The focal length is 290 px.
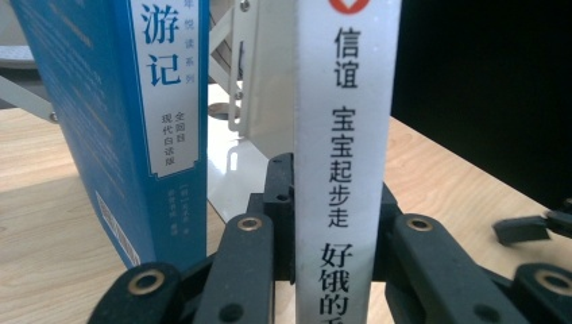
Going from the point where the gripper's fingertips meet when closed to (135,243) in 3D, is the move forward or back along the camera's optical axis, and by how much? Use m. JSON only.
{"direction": "forward", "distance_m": 0.039}

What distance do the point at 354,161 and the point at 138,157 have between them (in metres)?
0.08

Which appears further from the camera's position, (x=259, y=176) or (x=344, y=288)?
(x=259, y=176)

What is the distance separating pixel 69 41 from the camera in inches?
3.54

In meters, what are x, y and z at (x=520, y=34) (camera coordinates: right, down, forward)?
(0.555, -0.304, 0.690)

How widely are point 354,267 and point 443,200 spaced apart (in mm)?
303

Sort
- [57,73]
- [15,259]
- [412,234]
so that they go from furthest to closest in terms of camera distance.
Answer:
[15,259] → [57,73] → [412,234]

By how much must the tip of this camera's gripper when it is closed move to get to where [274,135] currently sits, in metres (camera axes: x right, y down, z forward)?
(-0.022, -0.035, 0.193)

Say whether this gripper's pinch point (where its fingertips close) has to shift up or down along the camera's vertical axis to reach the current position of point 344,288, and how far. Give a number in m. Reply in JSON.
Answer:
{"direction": "down", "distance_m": 0.025}

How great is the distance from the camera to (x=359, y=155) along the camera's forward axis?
0.06 metres

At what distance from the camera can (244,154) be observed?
328mm

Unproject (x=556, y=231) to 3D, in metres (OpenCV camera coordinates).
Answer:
(0.239, 0.061, 0.258)

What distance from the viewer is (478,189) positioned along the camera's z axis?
35.8cm

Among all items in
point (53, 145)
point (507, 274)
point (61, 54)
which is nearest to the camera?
point (61, 54)

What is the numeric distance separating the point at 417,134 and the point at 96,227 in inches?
16.63

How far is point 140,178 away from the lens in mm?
109

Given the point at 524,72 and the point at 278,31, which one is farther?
the point at 524,72

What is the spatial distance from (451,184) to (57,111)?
39.4 centimetres

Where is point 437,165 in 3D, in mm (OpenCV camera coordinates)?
(199, 4, 384)

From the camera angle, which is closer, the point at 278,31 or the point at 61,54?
the point at 61,54

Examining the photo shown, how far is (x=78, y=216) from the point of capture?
23.1 centimetres

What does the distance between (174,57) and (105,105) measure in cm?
3.5

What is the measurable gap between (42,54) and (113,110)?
9.7cm

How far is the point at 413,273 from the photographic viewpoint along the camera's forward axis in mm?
62

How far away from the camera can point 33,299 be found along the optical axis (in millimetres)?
179

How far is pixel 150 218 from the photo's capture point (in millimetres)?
121

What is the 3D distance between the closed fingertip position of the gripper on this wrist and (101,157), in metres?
0.10
